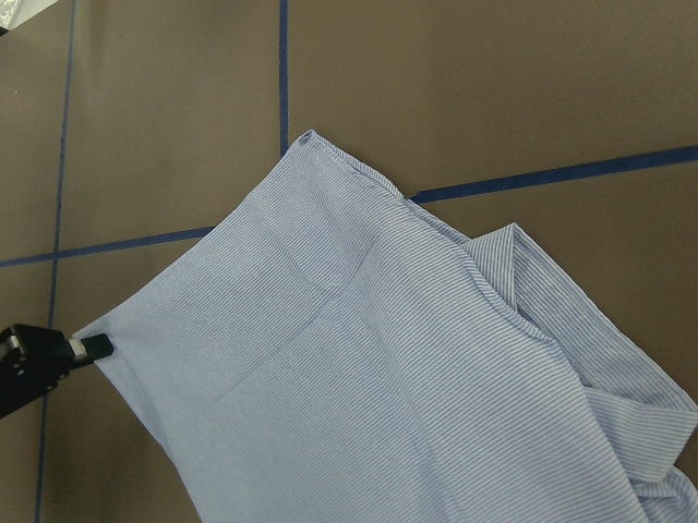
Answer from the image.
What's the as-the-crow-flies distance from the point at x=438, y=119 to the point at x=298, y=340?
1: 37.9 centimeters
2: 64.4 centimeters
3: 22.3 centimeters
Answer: 3: 22.3 centimeters
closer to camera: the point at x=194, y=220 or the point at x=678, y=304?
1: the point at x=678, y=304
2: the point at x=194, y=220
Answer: 1: the point at x=678, y=304
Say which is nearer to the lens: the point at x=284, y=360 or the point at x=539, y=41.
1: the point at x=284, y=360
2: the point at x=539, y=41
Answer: 2: the point at x=539, y=41
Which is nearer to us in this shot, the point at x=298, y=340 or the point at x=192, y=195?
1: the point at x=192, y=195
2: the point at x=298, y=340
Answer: 2: the point at x=298, y=340
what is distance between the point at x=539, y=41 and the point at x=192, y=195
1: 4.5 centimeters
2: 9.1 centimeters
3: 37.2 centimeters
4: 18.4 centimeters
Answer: 3: 37.2 centimeters
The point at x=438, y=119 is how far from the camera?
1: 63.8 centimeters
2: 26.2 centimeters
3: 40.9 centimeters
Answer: 3: 40.9 centimeters
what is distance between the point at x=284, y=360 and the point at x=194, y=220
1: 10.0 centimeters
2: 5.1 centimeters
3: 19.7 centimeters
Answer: 3: 19.7 centimeters
